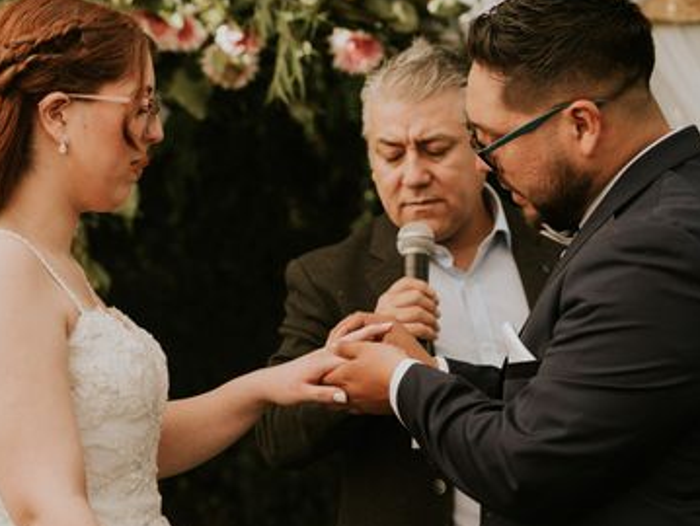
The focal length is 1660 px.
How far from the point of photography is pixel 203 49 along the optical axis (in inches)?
214

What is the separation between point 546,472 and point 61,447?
0.74 m

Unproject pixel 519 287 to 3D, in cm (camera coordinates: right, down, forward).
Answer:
(37, 5, 364)

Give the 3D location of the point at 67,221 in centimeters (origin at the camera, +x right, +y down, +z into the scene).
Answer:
(-49, -7, 284)

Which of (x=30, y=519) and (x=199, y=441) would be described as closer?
(x=30, y=519)

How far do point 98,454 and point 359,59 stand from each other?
261cm

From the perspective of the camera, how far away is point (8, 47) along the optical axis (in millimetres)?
2766

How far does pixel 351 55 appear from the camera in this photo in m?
5.21

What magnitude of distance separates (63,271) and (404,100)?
42.2 inches

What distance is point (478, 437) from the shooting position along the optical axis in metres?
2.53

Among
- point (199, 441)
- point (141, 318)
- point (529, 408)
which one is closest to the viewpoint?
point (529, 408)

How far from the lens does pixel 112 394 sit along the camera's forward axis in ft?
9.10

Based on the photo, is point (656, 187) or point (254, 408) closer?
point (656, 187)

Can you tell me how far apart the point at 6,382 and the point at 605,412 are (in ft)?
2.96

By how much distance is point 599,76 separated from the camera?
8.55 ft

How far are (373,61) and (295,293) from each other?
1672mm

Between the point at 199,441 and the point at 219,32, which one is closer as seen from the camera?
the point at 199,441

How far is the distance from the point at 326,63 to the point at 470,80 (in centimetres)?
327

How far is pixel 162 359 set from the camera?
299 centimetres

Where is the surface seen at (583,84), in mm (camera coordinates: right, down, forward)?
(364, -278, 2604)

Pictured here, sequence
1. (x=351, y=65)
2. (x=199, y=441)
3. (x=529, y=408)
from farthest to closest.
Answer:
(x=351, y=65)
(x=199, y=441)
(x=529, y=408)

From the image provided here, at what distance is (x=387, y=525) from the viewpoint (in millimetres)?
3478

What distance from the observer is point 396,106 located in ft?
11.8
